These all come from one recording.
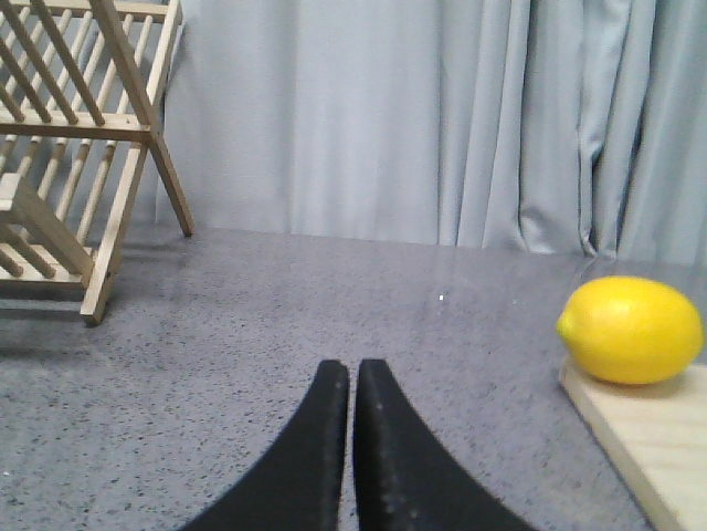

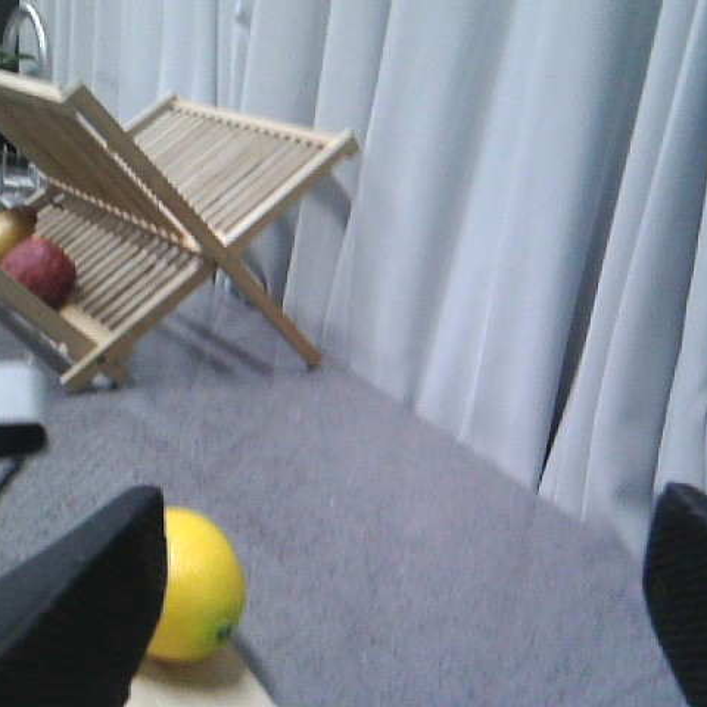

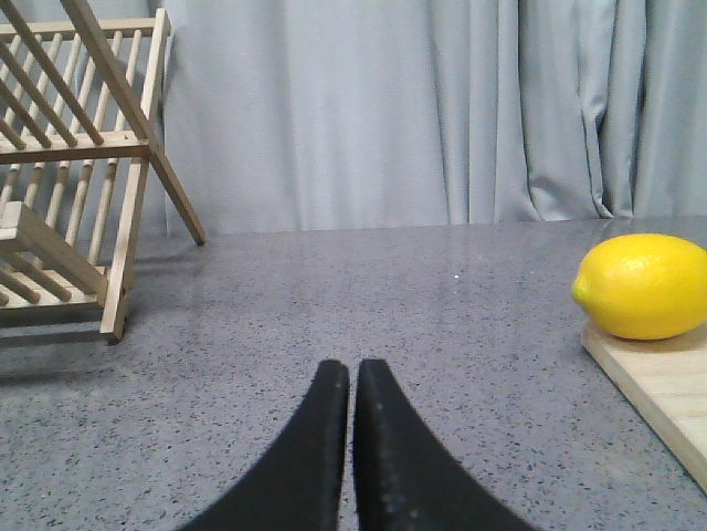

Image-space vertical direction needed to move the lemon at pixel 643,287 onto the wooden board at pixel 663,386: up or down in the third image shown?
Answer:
down
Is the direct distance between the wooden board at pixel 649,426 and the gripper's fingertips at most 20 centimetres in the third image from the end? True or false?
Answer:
False
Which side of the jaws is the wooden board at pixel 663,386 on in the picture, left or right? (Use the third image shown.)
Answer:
right
